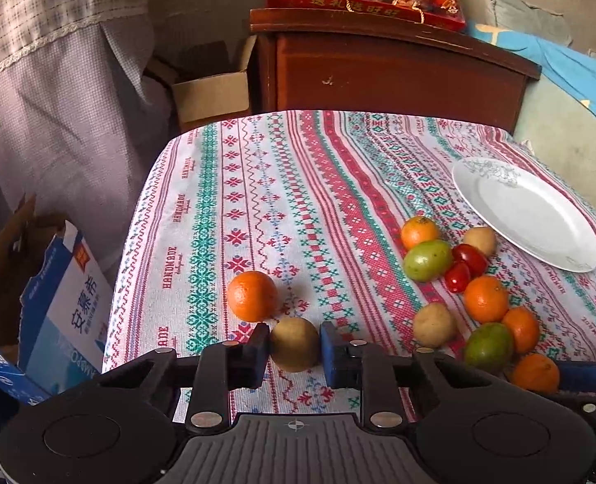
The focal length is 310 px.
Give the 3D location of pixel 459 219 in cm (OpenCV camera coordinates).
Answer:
(15.8, -2.3, 27.1)

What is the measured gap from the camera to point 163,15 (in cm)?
54.6

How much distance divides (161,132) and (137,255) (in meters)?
0.334

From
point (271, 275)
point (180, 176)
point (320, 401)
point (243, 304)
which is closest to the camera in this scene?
point (320, 401)

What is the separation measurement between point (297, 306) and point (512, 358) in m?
0.151

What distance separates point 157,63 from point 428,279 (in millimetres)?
637

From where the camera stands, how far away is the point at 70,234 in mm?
351

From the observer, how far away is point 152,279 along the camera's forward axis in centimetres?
20.3

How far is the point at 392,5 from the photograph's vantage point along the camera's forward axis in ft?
1.486

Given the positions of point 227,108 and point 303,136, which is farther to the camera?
point 227,108

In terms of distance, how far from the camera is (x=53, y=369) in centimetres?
27.2

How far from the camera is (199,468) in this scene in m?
0.043

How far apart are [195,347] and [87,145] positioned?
15.46 inches

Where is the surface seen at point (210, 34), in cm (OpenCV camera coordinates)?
(-21.8, -52.5, 62.0)

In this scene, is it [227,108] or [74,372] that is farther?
[227,108]

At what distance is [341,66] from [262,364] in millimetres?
381

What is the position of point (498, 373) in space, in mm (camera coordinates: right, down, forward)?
(120, 77, 142)

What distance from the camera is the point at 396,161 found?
34.0cm

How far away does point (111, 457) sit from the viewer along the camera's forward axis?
40 mm

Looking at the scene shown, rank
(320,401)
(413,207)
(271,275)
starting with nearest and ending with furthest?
(320,401)
(271,275)
(413,207)

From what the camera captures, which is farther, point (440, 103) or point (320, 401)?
point (440, 103)

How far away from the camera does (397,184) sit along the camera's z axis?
305 mm

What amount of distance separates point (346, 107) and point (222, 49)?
472 mm
